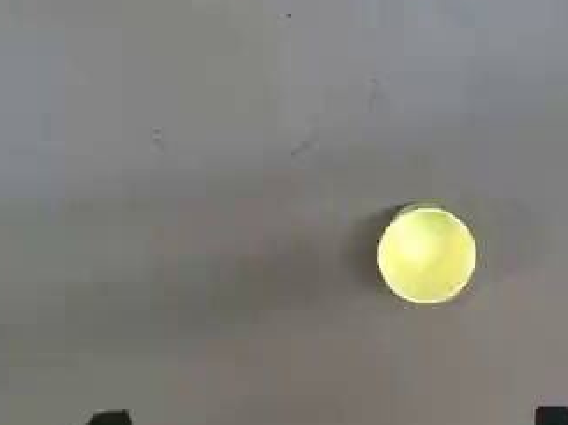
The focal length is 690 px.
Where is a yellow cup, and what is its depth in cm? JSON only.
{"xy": [426, 253], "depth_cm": 54.3}
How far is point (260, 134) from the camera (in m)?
0.604
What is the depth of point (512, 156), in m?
0.603
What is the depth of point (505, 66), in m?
0.591
